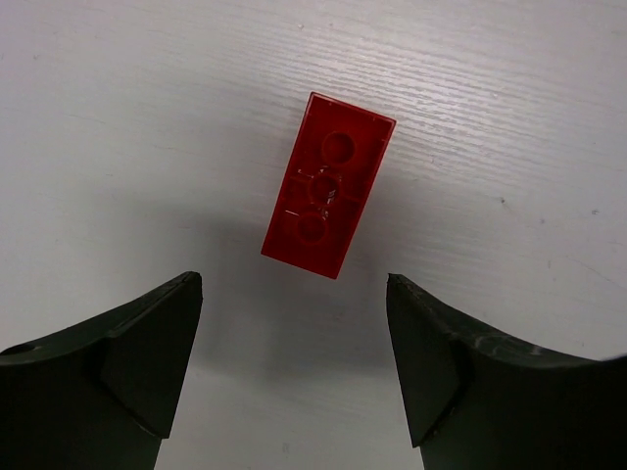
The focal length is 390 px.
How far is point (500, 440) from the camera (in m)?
0.064
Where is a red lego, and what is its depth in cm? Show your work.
Position in the image: (343, 139)
Edges: (299, 267), (354, 106)
Span in the image = sqrt((354 - 299)**2 + (267 - 106)**2) = 170 px
True span ~ 6.4 cm
Distance = focal length * true span / span in the image = 390 * 6.4 / 170 = 14.7 cm
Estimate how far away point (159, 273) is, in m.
0.182
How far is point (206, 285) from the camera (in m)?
0.181
